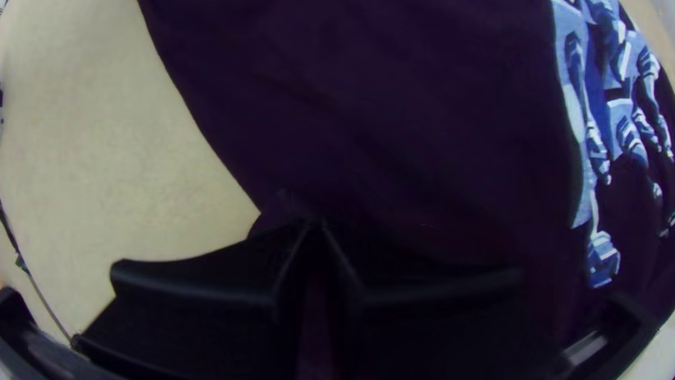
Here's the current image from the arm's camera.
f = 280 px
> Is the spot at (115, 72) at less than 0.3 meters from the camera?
Yes.
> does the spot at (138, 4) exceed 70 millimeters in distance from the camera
Yes.
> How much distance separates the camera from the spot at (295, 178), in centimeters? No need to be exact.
Approx. 13 centimeters.
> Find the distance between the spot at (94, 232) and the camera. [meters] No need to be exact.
Approx. 0.16 meters.
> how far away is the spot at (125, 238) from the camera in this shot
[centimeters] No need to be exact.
Approx. 15 centimeters.
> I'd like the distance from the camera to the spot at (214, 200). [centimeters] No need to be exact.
Approx. 15 centimeters.
